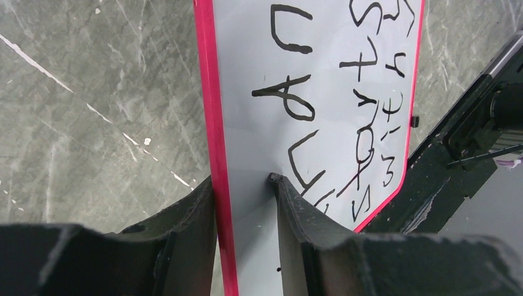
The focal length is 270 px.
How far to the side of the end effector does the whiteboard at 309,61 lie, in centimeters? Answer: right: 3.4
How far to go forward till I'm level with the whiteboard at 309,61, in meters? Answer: 0.058
